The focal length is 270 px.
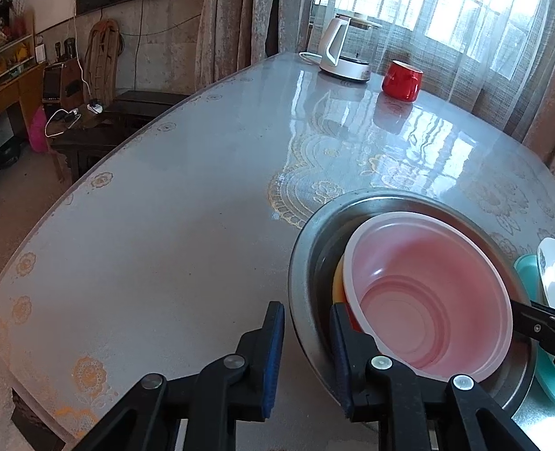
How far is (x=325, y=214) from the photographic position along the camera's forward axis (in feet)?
0.53

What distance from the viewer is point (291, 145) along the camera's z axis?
12.46 inches

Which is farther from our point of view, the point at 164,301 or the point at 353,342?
the point at 164,301

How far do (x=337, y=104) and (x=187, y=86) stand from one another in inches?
46.25

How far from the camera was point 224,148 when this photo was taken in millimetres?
297

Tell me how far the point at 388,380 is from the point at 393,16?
1.22 metres

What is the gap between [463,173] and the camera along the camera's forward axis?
1.145 feet

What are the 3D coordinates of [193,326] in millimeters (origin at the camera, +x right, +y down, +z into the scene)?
(-54, 62, 158)

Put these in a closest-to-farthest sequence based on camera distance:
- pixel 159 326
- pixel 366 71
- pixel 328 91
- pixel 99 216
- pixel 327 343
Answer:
pixel 327 343, pixel 159 326, pixel 99 216, pixel 328 91, pixel 366 71

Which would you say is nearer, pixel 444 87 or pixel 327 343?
pixel 327 343

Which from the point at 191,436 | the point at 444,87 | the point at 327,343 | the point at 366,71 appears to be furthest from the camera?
the point at 444,87

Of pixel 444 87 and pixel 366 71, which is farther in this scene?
pixel 444 87

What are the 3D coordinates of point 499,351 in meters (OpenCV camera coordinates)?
(0.121, 0.070, 0.101)

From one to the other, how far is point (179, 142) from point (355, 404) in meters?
0.32

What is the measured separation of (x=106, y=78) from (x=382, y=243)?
1.82 meters

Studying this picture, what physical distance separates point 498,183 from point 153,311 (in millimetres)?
526

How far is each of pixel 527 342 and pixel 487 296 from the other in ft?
0.16

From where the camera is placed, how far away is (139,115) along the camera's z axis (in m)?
1.12

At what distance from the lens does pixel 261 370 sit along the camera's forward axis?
0.07m

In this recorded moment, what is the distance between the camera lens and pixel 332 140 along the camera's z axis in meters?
0.34

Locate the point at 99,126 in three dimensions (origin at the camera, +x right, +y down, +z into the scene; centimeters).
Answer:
(-96.8, -53.5, 115.8)

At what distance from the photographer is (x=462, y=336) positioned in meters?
0.14

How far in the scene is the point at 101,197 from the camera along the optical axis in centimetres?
22.6
